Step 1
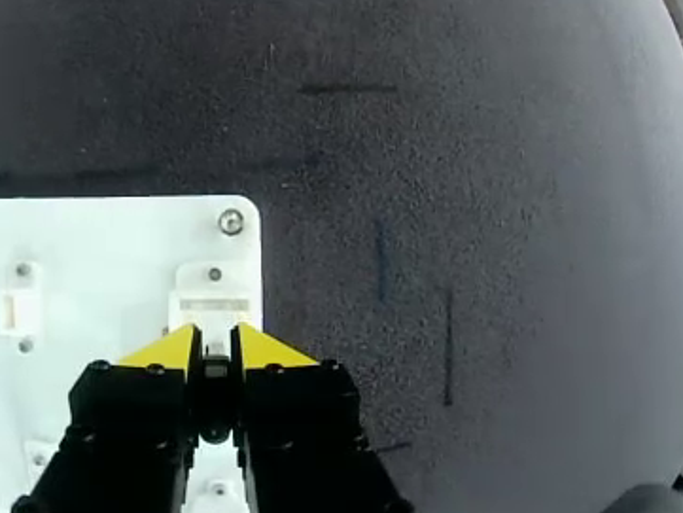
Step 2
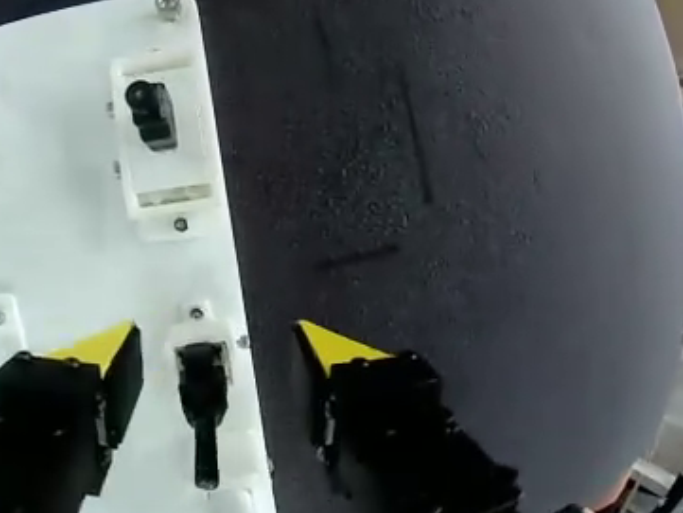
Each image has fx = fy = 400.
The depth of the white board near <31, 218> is 0.110 m.
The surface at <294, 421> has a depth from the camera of 0.166 m.
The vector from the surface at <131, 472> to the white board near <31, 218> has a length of 0.115 m.
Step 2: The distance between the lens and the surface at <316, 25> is 0.144 m.
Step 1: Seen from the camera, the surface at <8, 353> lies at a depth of 0.119 m.
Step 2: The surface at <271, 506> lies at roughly 0.166 m from the camera.
